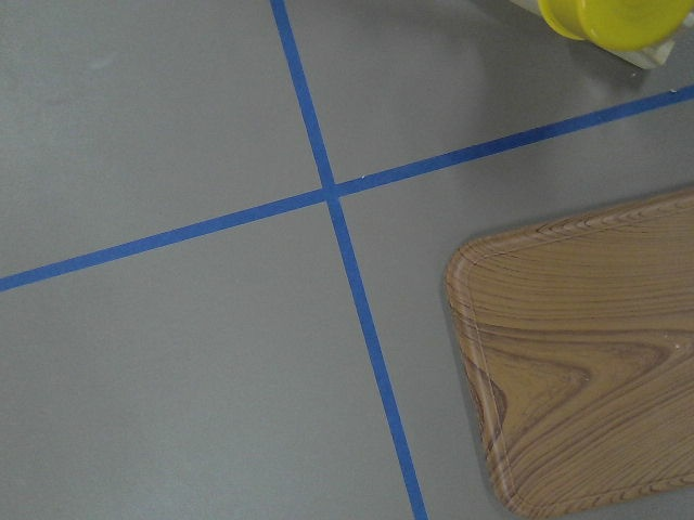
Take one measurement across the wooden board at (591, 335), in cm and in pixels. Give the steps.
True span ~ 21.4 cm
Edge pixels: (565, 219), (630, 499)
Span in the image = sqrt((630 - 565)**2 + (499 - 219)**2) = 287 px
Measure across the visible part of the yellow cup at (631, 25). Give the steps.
True span ~ 7.9 cm
Edge pixels: (550, 25), (680, 25)
Span in the image = 680 - 550 = 130 px
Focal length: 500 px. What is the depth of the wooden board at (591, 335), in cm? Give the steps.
Depth = focal length * true span / span in the image = 500 * 21.4 / 287 = 37.3 cm
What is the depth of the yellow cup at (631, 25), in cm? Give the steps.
Depth = focal length * true span / span in the image = 500 * 7.9 / 130 = 30.4 cm
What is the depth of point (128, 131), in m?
0.387
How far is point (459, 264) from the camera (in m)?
0.370
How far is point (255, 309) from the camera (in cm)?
39.0
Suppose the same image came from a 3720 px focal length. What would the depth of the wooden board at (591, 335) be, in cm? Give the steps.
Depth = focal length * true span / span in the image = 3720 * 21.4 / 287 = 277.4 cm
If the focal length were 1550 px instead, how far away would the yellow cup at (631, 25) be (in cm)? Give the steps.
Depth = focal length * true span / span in the image = 1550 * 7.9 / 130 = 94.2 cm
